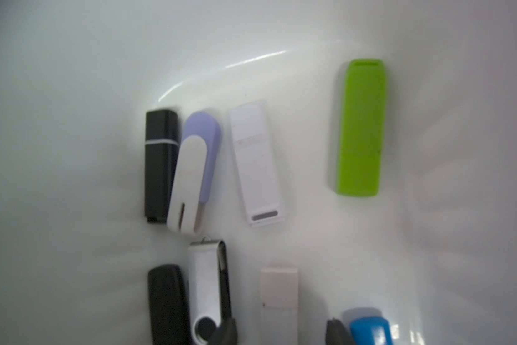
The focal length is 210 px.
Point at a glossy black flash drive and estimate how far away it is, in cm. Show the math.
Pixel: (168, 307)
Edges: (150, 322), (189, 318)
Size in pixels = √((189 - 150)² + (322 - 318)²) = 39 px
Real size ≈ 2.0 cm
Distance from the camera = focal length × real size / size in pixels = 210 × 2.0 / 39 = 10.8 cm
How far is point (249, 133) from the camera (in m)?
0.111
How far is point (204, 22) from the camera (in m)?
0.094
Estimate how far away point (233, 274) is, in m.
0.113
